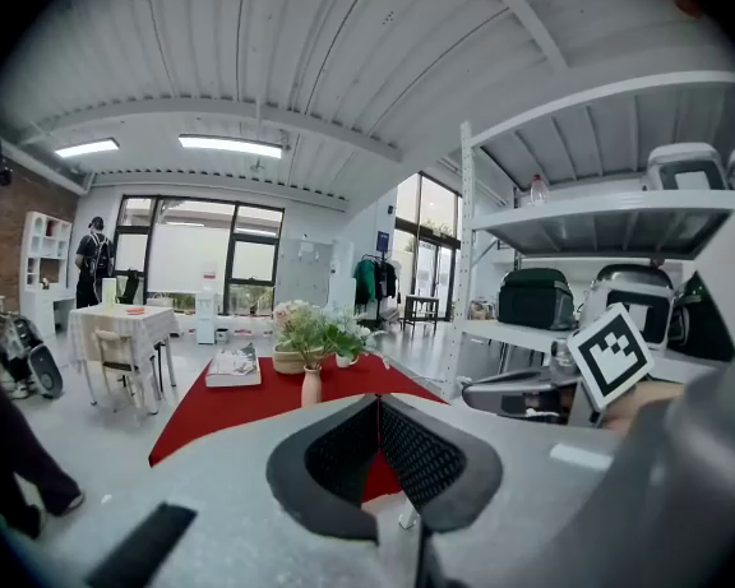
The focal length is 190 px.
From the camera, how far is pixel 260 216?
11.246 ft

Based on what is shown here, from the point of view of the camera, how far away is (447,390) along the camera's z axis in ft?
2.397

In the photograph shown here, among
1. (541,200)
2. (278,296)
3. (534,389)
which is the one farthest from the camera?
(278,296)

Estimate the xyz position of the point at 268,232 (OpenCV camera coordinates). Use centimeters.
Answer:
(-195.0, -121.6, 352.3)

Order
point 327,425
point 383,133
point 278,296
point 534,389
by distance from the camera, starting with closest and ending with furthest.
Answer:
point 327,425 < point 534,389 < point 383,133 < point 278,296

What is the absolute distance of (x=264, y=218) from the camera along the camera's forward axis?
346.4 cm

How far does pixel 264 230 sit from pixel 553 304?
4206 mm

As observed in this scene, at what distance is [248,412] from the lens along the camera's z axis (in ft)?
1.395

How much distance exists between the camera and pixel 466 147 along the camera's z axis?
73.0 centimetres

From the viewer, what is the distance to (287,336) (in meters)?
0.461

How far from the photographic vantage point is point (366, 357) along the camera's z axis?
94.7 cm

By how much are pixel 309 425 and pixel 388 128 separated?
2614 millimetres

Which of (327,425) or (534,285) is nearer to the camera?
(327,425)

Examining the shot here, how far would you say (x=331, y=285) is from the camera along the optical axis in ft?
11.340

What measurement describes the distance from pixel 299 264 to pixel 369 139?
7.183ft

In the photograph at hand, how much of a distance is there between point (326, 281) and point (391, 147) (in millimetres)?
2346

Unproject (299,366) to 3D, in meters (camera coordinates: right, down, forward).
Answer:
(-0.263, 0.276, 0.690)

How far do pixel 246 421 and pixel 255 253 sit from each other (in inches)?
148.06

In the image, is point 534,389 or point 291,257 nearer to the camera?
point 534,389

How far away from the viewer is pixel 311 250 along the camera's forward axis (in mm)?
3318

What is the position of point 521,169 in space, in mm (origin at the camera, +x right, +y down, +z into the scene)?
(838, -709, 782)

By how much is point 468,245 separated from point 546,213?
0.316 metres

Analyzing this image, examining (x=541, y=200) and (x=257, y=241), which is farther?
(x=257, y=241)
